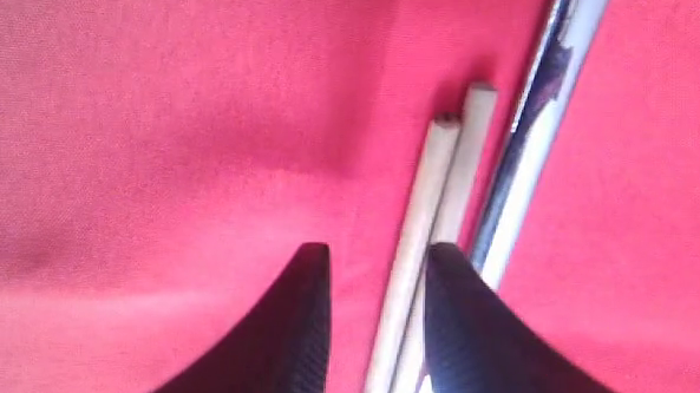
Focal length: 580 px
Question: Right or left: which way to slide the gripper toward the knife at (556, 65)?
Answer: right

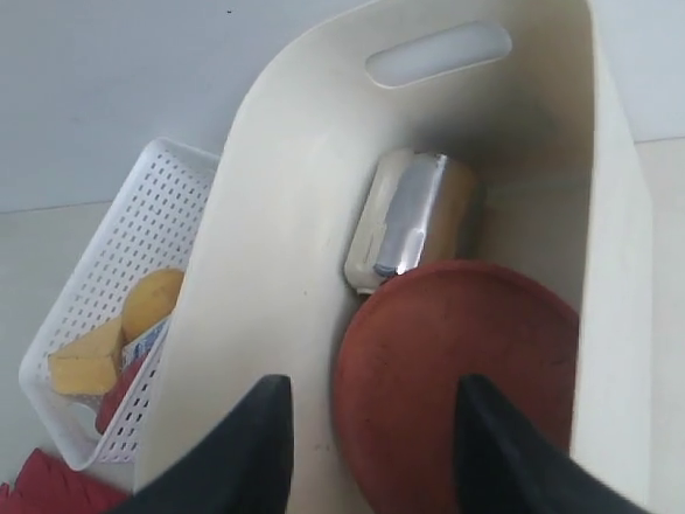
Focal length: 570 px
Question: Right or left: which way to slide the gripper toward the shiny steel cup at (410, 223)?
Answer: right

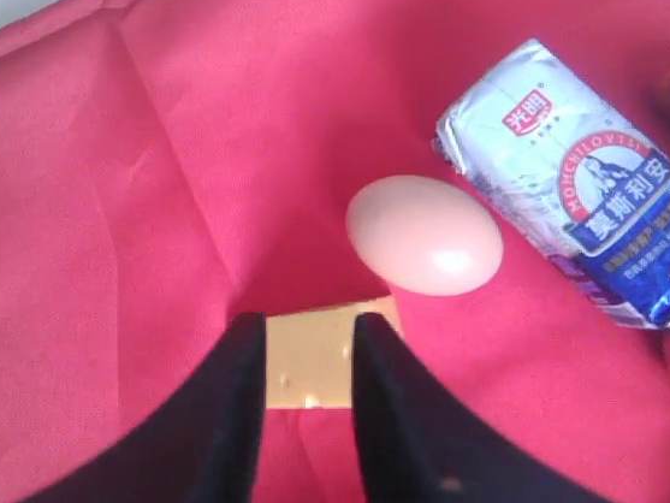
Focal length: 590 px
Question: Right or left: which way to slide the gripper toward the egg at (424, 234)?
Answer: right

